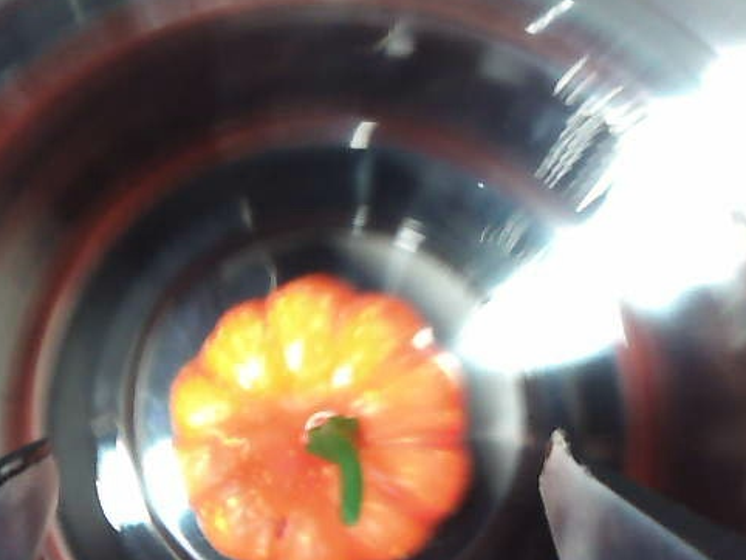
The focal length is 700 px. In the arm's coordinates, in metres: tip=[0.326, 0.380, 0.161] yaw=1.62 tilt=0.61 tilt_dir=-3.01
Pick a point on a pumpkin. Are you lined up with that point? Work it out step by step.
Pumpkin: at (316, 429)
Where the gripper would land if lowered straight down: (306, 465)
Gap right in the image ~ 0.002 m
Gap up in the image ~ 0.008 m
Image right, in the arm's axes = (cos(yaw), sin(yaw)) = (cos(1.62), sin(1.62)) = (-0.049, 0.999)
Image up, in the arm's axes = (-sin(yaw), cos(yaw)) = (-0.999, -0.049)
Move = gap right * image right + gap up * image up = 0.002 * (-0.049, 0.999) + 0.008 * (-0.999, -0.049) = (-0.008, 0.002) m
Target = tip + move = (0.326, 0.380) + (-0.008, 0.002) = (0.318, 0.382) m
Distance to move = sqrt((-0.008)**2 + 0.002**2) = 0.008 m
Lined up (within 0.02 m)? 0.008 < 0.02, so yes
